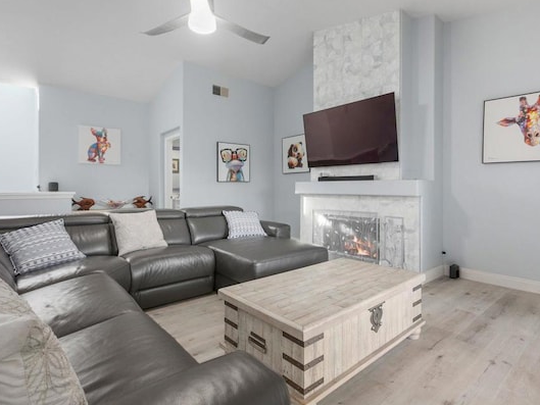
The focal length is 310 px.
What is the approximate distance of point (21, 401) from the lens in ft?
1.95

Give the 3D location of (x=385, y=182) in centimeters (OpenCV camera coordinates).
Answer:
(130, -23, 355)

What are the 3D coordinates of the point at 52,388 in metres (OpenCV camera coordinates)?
(-0.45, 0.38, 0.64)

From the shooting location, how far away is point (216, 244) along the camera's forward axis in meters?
3.20

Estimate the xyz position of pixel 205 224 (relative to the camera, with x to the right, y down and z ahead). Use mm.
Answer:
(-738, 254, 3541)

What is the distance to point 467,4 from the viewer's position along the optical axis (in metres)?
3.32

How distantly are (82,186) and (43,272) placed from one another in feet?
12.1

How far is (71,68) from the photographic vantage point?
4.68 metres

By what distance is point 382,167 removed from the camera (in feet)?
12.4

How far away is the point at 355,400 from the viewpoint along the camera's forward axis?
5.11ft

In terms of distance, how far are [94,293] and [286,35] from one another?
4.11 metres

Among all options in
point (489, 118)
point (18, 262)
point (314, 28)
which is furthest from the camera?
point (314, 28)

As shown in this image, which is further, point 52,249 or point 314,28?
point 314,28

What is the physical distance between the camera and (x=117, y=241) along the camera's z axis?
2852 mm

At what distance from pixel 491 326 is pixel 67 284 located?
2.97m

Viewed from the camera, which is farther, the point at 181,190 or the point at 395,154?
the point at 181,190

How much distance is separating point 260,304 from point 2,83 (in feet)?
20.1

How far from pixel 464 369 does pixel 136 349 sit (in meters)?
1.81

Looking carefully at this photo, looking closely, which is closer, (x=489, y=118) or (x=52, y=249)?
(x=52, y=249)

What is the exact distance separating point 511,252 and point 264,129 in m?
4.11

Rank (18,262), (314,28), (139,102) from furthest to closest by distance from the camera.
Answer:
(139,102) > (314,28) > (18,262)

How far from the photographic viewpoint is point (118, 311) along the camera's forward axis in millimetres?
1517

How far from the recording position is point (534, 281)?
3.18 m
